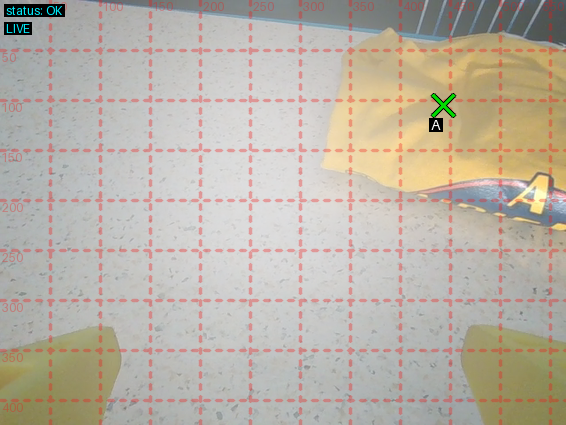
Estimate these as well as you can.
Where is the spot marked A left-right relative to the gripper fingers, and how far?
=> right by 9.4 cm
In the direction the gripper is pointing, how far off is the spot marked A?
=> 14.8 cm
